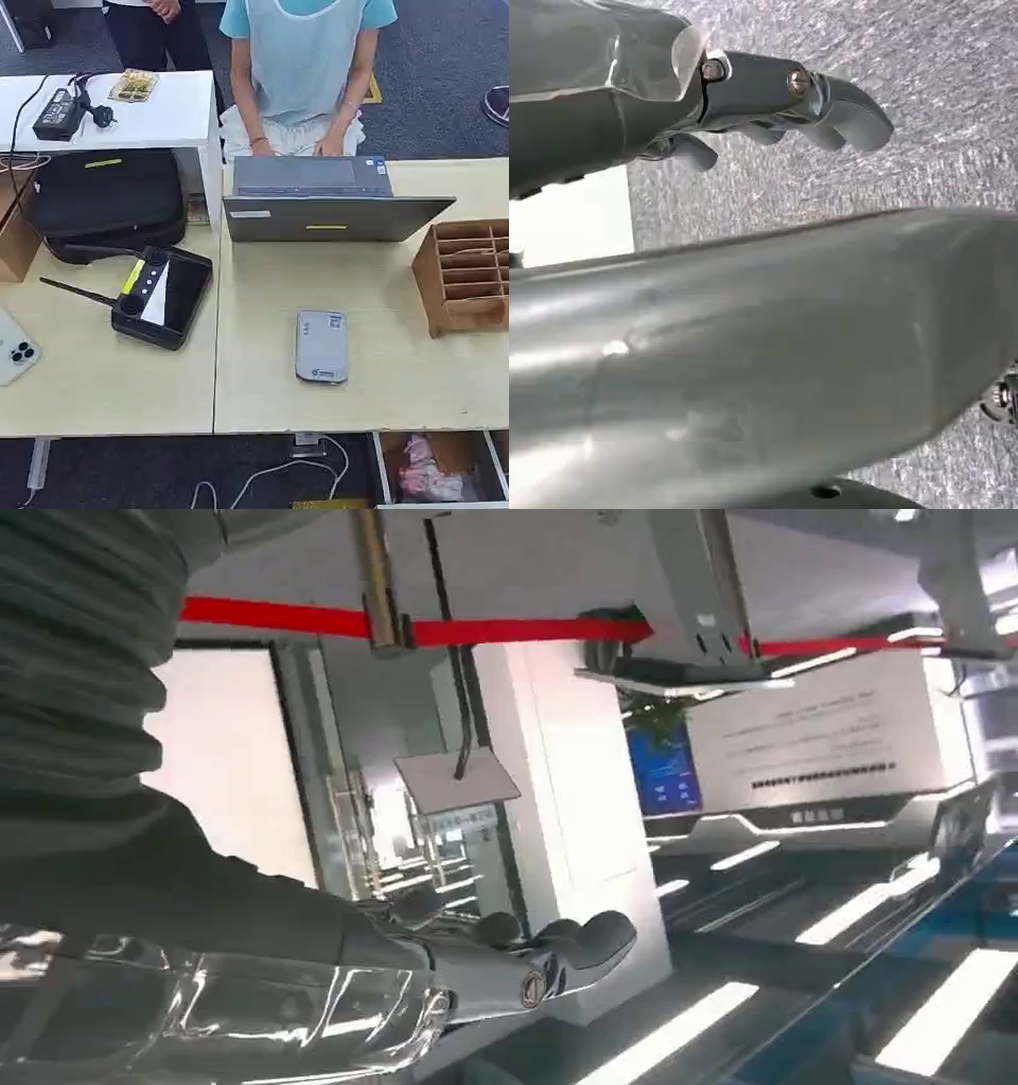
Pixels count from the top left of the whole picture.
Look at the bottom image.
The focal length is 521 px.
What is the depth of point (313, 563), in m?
2.206
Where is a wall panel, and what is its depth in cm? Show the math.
Position in the image: (829, 738)
Endpoints: (816, 669), (838, 797)
Apparent size = √((838 − 816)² + (797 − 669)²) = 130 px
Physical size ≈ 169.3 cm
Depth = focal length × physical size ÷ apparent size = 521 × 169.3 ÷ 130 = 678.5 cm
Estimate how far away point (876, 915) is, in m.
3.999
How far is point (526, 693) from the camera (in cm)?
344.2
